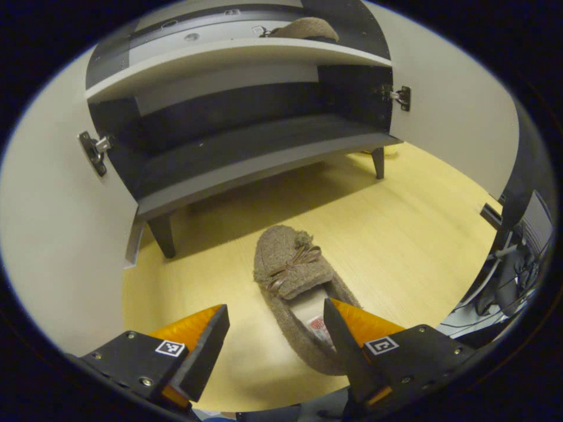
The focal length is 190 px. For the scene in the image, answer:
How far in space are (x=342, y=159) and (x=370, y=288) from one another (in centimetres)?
37.5

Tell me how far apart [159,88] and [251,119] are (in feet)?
0.740

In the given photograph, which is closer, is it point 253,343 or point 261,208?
point 253,343

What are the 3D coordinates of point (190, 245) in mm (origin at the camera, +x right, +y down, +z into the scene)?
(-155, 68, 287)

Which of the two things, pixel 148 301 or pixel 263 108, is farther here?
pixel 263 108

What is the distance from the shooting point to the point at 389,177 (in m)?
0.393

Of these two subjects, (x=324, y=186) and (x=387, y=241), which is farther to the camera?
(x=324, y=186)

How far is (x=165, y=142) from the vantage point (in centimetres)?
32.8

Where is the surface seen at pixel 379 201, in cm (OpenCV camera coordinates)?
(19.5, -2.1, 33.5)

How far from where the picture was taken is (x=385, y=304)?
0.630 ft

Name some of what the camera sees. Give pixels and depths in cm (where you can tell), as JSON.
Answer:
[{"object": "pale yellow wooden floor", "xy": [410, 234], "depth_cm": 27.0}, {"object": "white-and-dark-grey shoe cabinet", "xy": [257, 161], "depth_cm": 25.5}, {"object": "small bow", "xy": [292, 266]}]

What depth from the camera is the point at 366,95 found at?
30.0 centimetres

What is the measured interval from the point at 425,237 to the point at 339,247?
0.173 m

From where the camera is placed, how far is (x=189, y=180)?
0.237 meters

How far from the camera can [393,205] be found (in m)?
0.325

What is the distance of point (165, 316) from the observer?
0.620 ft

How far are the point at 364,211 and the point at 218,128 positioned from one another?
14.21 inches

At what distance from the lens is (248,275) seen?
0.244 meters
